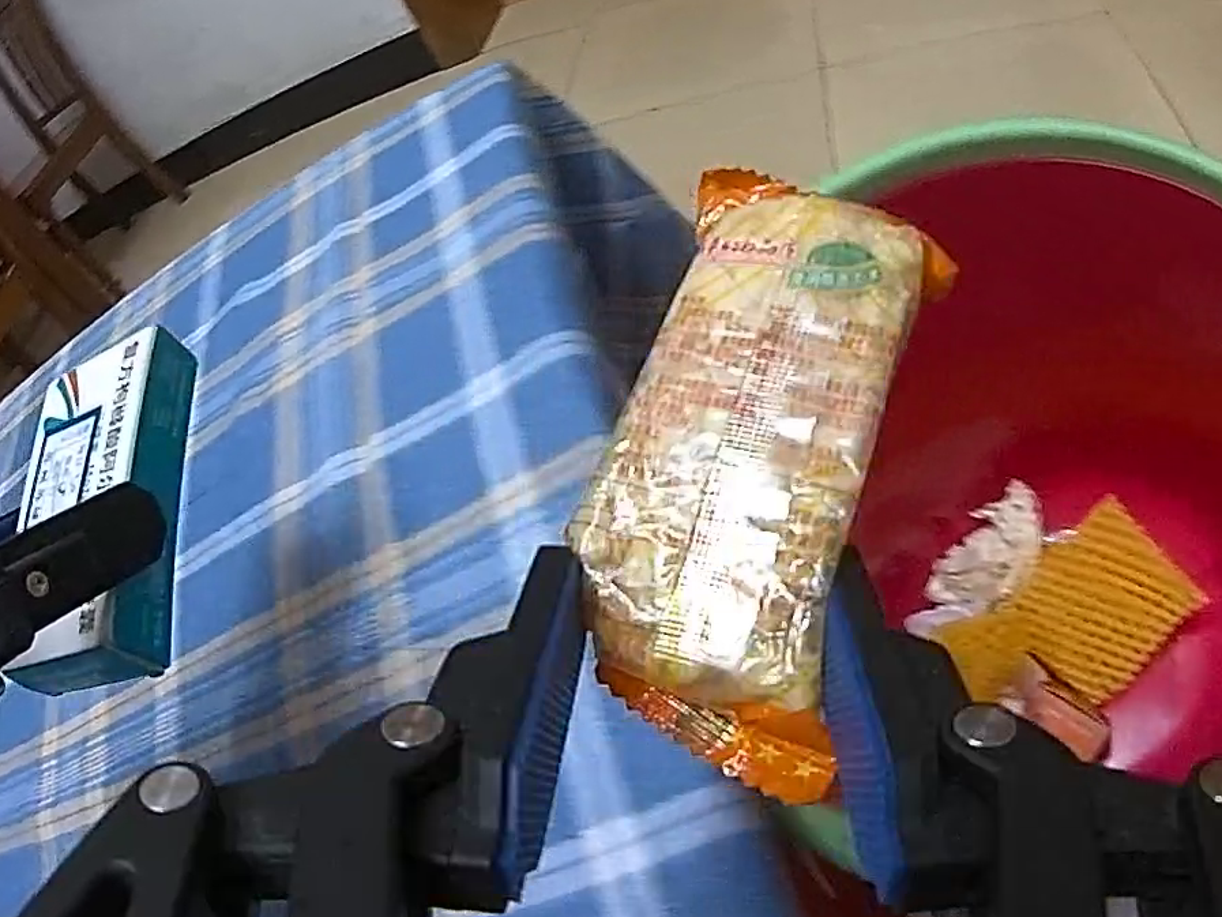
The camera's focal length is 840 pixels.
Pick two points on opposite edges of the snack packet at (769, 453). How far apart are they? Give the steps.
True span ≈ 3.9 cm
Edges: (626, 408), (861, 483)
Apparent span = √((861 − 626)² + (483 − 408)²) = 247 px
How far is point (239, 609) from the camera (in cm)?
24.5
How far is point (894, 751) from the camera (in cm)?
7.6
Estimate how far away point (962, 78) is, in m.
1.197
